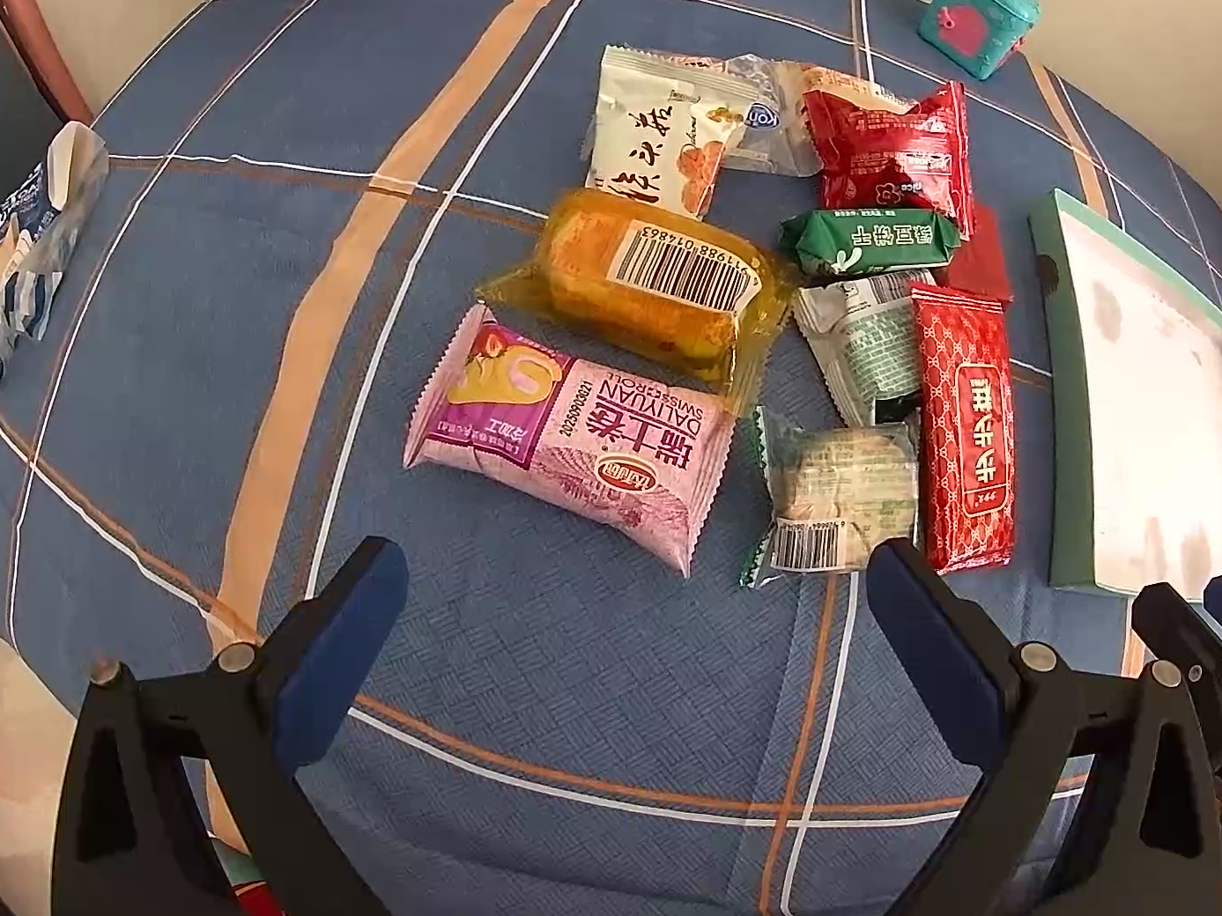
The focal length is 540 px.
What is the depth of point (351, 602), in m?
0.075
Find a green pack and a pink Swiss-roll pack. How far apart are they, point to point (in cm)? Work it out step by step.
Green pack: at (870, 240), depth ≈ 19.6 cm
Pink Swiss-roll pack: at (570, 446), depth ≈ 15.8 cm
Difference in the image plane ≈ 13.6 cm
Depth difference = 19.6 - 15.8 = 3.8 cm
Straight-line distance = sqrt(difference in the image plane^2 + depth difference^2) = sqrt(13.6^2 + 3.8^2) = 14.1 cm
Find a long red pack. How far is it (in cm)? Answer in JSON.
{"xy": [963, 424], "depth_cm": 17.9}
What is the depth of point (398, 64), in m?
0.278
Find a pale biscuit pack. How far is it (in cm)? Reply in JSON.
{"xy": [840, 491], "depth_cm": 16.9}
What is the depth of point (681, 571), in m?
0.159
